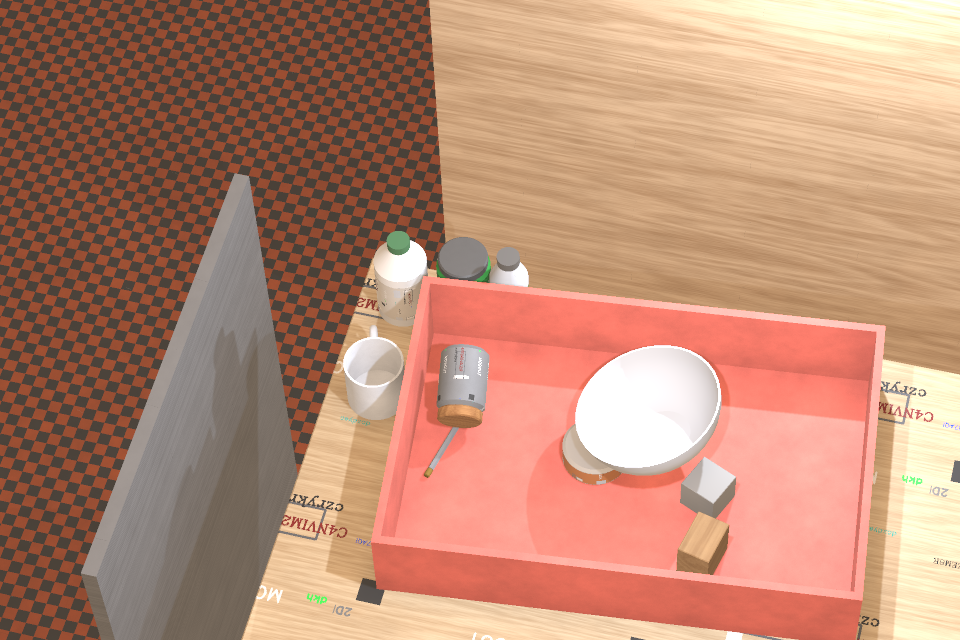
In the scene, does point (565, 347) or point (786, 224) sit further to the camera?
point (786, 224)

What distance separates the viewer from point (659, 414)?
3581 millimetres

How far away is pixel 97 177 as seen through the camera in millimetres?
4887

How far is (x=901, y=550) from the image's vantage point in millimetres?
3516

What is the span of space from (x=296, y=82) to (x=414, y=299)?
139.2cm

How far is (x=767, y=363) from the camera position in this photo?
3.656 metres

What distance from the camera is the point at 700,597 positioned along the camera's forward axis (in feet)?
11.148

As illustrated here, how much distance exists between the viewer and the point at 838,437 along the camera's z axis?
11.837 ft

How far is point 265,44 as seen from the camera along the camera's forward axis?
5044mm

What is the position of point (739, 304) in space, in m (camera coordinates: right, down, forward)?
(0.400, -0.024, 4.289)

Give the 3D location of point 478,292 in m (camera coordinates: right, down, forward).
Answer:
(-0.002, -0.036, 3.620)

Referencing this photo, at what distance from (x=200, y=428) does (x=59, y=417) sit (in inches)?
36.61

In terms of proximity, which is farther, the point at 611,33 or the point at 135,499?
the point at 611,33

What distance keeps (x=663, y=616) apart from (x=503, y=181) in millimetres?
949

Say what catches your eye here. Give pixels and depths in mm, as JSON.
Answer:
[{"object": "mug", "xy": [374, 376], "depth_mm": 3680}, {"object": "bowl", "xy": [649, 410], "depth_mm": 3589}]

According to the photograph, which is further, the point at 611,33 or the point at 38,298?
the point at 38,298

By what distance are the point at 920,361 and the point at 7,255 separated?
62.51 inches

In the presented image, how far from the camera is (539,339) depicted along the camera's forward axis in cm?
369.1
